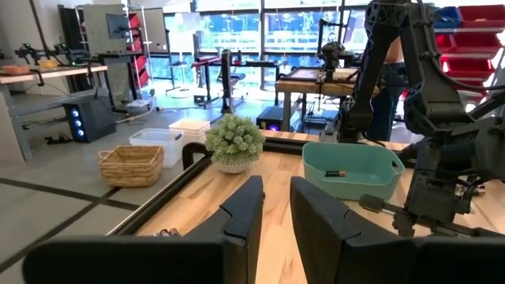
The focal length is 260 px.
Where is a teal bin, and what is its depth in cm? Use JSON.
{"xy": [371, 162], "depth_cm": 62.9}
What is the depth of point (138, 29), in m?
4.27
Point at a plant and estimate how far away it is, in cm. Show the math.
Pixel: (235, 139)
Edges: (207, 139), (264, 139)
Apparent size = 264 - 207 = 57 px
Physical size ~ 14.1 cm
Depth = focal length * physical size / apparent size = 260 * 14.1 / 57 = 64.3 cm
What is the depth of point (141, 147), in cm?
232.6
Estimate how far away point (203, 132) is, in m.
2.82
